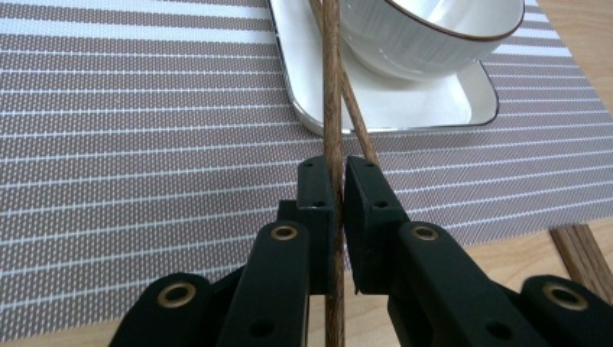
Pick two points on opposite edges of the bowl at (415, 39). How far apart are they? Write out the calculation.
Real size ≈ 8.1 cm
Edges: (346, 40), (500, 40)
Size in the image = 500 − 346 = 154 px
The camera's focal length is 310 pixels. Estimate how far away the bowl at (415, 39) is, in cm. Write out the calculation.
Depth = focal length × real size / size in the image = 310 × 8.1 / 154 = 16.3 cm
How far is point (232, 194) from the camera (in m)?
0.160
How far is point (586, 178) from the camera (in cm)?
23.3
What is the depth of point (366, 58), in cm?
18.8
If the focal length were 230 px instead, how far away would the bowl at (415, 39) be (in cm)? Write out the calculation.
Depth = focal length × real size / size in the image = 230 × 8.1 / 154 = 12.1 cm
